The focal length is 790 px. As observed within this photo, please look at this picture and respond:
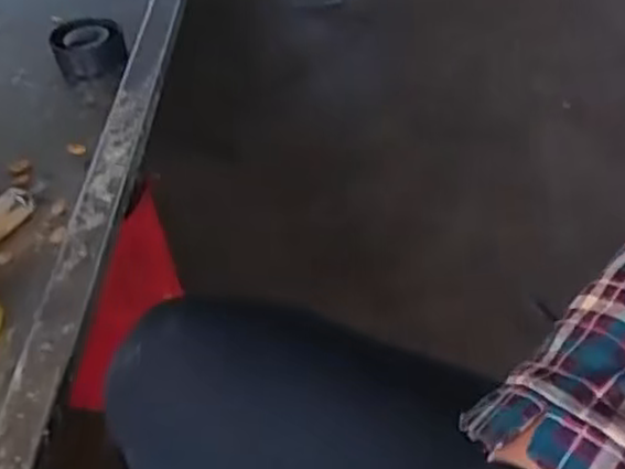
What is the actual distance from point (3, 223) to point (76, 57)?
22.0 cm

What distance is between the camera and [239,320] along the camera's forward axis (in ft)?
1.52

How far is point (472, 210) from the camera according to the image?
4.033 ft

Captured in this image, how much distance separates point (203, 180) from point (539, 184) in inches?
21.06

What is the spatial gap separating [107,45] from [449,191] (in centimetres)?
63.3

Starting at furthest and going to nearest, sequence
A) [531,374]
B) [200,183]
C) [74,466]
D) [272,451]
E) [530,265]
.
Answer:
[200,183], [530,265], [74,466], [272,451], [531,374]

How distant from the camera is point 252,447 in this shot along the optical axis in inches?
16.52

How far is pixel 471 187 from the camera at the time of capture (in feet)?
4.05

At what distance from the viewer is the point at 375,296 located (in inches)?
42.03

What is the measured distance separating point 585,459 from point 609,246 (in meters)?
0.95

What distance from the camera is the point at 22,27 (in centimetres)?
86.6

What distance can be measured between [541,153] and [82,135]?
0.77 metres

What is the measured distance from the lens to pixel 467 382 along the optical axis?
46.1 centimetres

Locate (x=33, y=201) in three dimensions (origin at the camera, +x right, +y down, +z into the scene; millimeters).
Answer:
(-207, -27, 648)

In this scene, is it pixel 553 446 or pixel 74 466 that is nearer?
pixel 553 446

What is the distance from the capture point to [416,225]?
1.26 meters

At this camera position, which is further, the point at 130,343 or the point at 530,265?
the point at 530,265

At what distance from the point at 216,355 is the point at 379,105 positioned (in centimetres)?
109.9

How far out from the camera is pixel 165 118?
54.28 inches

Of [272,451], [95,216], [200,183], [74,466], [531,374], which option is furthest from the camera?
[200,183]

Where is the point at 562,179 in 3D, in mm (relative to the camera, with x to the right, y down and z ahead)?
(399, -87, 1221)

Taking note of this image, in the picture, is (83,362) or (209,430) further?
(83,362)

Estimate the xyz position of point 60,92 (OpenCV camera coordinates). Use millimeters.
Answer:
(-226, -132, 769)
